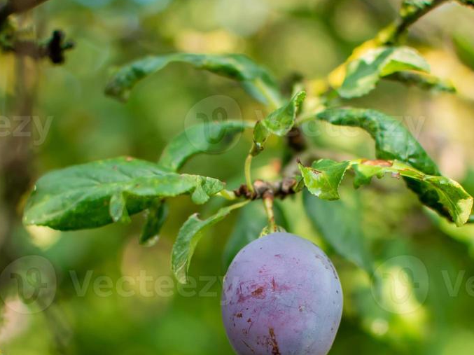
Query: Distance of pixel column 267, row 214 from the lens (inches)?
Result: About 10 inches
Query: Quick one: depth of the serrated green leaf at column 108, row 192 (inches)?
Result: About 9 inches
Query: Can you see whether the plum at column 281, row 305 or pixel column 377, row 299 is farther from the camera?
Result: Pixel column 377, row 299
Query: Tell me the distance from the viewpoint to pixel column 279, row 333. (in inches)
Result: About 9 inches
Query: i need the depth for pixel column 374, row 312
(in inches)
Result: About 12 inches
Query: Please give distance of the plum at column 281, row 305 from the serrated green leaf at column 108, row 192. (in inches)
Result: About 2 inches
